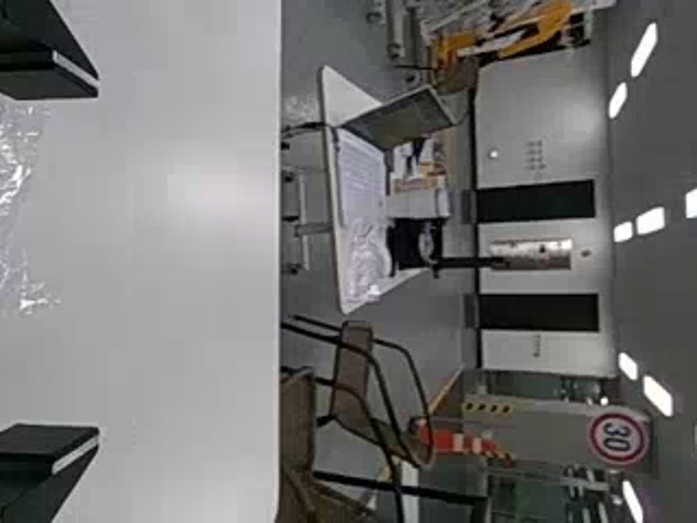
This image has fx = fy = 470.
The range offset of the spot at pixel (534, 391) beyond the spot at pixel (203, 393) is 9.0 meters.
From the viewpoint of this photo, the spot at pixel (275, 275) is 0.6 meters away.
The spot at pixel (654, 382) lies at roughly 6.6 meters from the camera.
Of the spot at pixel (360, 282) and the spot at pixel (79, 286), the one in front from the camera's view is the spot at pixel (79, 286).
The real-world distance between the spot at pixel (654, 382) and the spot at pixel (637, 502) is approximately 2.5 meters.
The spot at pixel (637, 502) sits 7.8 meters from the camera.
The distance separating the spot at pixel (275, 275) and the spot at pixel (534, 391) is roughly 10.0 meters.
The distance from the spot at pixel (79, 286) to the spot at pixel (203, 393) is 0.2 meters.
